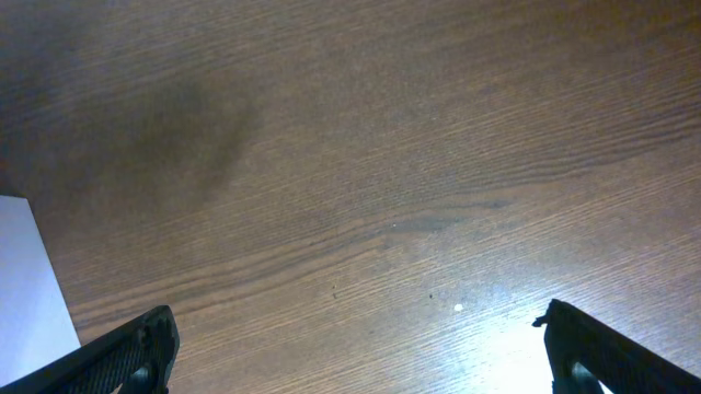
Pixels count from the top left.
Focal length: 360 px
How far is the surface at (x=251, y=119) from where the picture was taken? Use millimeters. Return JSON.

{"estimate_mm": 269}

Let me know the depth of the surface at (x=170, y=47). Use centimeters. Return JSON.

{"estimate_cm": 27.2}

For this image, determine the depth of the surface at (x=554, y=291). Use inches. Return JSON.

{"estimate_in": 10.5}

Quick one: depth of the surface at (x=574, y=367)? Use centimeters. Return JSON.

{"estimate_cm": 7.6}

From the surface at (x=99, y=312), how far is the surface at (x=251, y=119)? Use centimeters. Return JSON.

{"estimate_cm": 17.4}

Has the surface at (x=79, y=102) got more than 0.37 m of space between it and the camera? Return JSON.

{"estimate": false}

